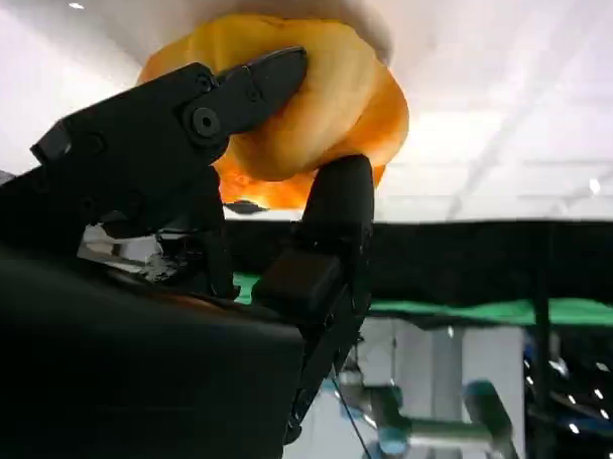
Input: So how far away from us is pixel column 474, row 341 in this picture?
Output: 1.572 metres or so.
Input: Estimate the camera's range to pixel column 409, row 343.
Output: Roughly 1.668 metres from the viewpoint.
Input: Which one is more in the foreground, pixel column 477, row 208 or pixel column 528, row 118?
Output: Looks like pixel column 528, row 118.
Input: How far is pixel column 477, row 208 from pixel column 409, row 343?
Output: 1.394 metres
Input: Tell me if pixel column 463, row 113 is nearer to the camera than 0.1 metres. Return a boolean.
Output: false
